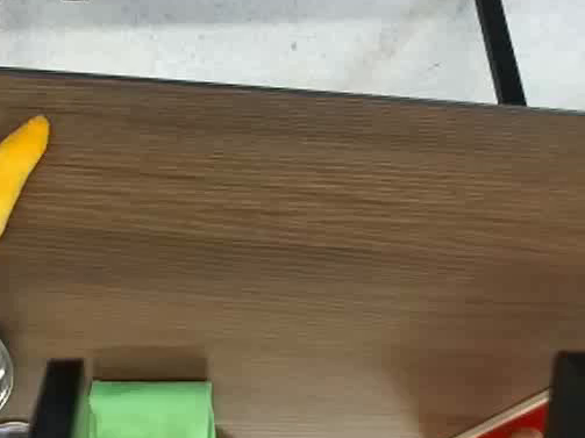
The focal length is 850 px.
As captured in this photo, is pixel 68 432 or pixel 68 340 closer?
pixel 68 432

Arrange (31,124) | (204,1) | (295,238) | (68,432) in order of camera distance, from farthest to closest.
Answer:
(204,1)
(295,238)
(31,124)
(68,432)

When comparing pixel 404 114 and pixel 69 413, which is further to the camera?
pixel 404 114

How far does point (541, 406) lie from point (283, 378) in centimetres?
20.8

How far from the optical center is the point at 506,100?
1107 millimetres

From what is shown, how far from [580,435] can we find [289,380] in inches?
20.20

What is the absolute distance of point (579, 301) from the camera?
668 millimetres

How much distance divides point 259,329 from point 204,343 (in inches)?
1.72

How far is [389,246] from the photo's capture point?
0.64 meters

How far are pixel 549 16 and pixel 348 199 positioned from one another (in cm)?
77.6

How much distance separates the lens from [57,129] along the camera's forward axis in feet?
1.85

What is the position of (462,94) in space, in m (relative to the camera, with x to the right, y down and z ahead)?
(0.243, -0.179, 1.319)

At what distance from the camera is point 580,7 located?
1280mm

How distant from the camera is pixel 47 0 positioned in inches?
46.57

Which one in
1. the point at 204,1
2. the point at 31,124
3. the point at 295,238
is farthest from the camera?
the point at 204,1

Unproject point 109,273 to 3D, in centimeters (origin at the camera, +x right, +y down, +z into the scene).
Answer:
(-13.3, 3.9, 60.9)

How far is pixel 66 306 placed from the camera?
61.3 centimetres

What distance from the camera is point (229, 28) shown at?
4.039ft

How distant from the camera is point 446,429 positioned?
27.38 inches

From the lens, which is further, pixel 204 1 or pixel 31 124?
pixel 204 1

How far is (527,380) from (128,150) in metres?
0.36

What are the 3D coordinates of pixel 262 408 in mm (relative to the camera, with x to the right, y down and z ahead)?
(-24, 149, 664)

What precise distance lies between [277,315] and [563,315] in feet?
0.70
